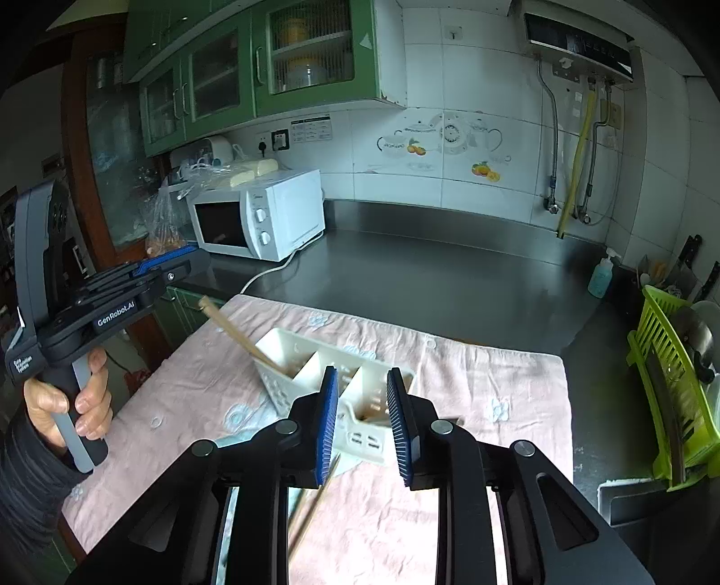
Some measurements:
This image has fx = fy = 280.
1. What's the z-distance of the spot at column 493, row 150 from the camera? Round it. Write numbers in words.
Seventy-two centimetres
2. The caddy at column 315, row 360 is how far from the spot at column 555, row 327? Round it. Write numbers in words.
Fifty-seven centimetres
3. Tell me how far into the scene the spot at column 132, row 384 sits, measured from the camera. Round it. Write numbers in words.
One hundred seventeen centimetres
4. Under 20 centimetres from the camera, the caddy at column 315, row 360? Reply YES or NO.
NO
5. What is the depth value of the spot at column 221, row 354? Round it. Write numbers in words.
Fifty-one centimetres
